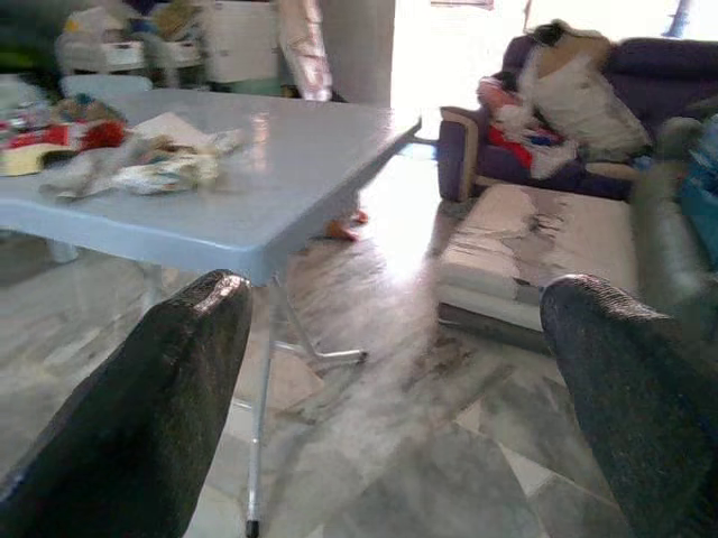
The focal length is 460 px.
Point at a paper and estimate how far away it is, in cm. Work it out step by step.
Position in the image: (168, 123)
Endpoints: (146, 122), (212, 137)
Size in the image = sqrt((212 - 146)**2 + (137 - 122)**2) = 68 px
Actual size ~ 9.8 cm
Depth = focal length * actual size / size in the image = 460 * 9.8 / 68 = 66.3 cm
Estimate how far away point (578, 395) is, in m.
0.09
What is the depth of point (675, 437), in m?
0.06
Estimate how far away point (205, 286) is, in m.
0.09
